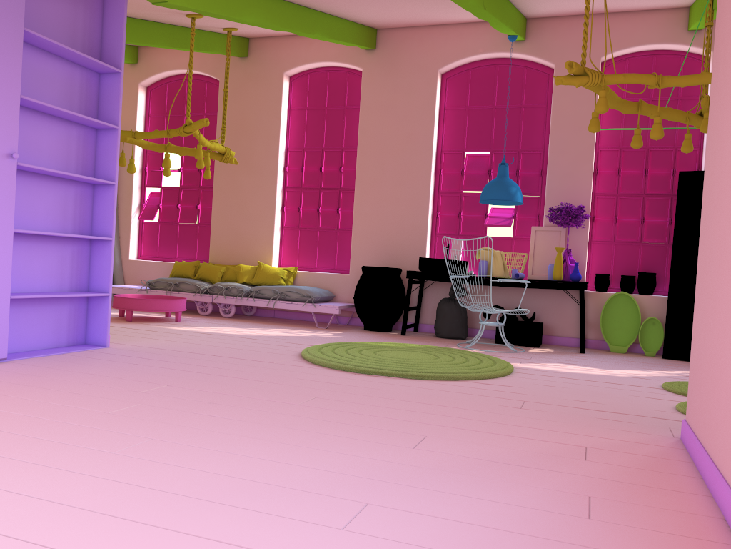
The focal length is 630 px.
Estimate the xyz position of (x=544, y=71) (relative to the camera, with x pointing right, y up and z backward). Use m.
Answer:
(2.32, 2.72, -8.22)

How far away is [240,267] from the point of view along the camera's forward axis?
8989 millimetres

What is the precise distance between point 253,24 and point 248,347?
3.03m

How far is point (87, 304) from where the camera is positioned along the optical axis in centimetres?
546

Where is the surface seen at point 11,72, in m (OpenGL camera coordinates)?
(-2.42, 1.43, -4.32)

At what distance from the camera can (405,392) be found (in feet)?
14.1

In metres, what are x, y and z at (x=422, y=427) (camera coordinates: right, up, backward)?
(0.30, -0.77, -3.36)

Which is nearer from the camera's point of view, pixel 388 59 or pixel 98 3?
pixel 98 3

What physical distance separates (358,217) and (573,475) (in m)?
6.50

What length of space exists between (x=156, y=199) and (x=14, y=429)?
800 centimetres

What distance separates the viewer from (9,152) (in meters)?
4.35

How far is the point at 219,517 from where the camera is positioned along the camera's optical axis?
202 cm

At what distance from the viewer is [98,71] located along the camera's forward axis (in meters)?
5.34

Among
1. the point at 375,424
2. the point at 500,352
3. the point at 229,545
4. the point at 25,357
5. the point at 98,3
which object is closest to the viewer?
the point at 229,545

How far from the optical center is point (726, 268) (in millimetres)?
2663

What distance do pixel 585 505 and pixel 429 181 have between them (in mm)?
6560

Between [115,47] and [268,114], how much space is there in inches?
161

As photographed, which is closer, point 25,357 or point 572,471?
point 572,471

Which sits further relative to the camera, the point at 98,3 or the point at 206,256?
the point at 206,256

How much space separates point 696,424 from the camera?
3.10m

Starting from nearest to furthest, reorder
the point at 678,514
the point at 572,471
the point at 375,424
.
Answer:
the point at 678,514
the point at 572,471
the point at 375,424

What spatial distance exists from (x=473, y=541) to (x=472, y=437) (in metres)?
1.27

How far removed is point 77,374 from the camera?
4.16 m
